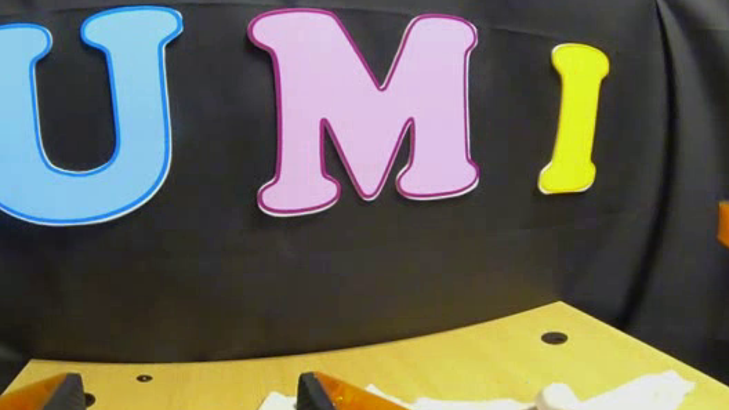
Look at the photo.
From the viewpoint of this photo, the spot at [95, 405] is 527 millimeters away.
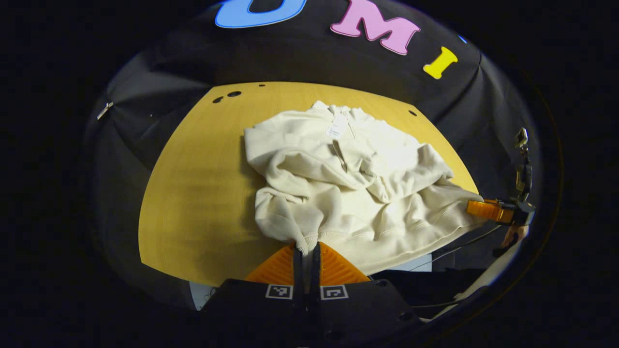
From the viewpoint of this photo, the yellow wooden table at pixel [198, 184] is 249 millimeters away.
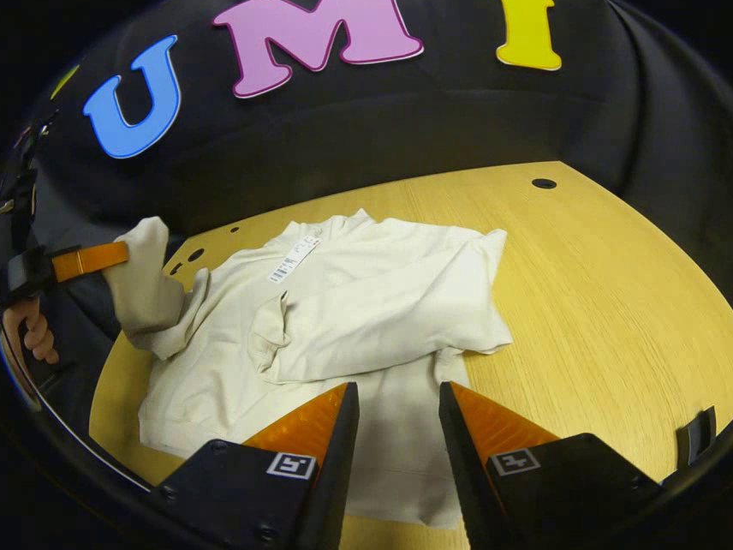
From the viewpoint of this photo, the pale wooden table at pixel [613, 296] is 229 millimeters away.
